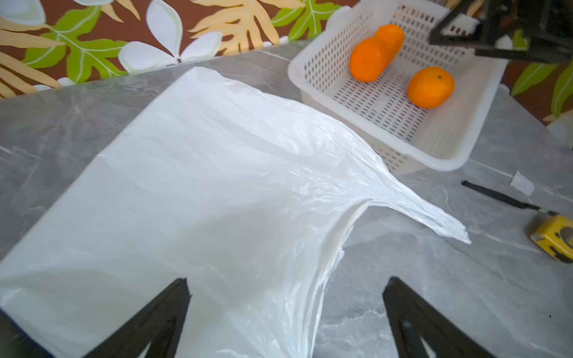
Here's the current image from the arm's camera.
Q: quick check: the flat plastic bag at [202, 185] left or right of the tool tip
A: left
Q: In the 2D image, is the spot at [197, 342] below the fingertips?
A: yes
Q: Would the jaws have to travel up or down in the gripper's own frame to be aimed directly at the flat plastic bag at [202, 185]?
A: down
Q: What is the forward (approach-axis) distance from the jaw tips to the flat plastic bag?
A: about 15.9 cm
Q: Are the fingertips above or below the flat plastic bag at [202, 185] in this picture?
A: below
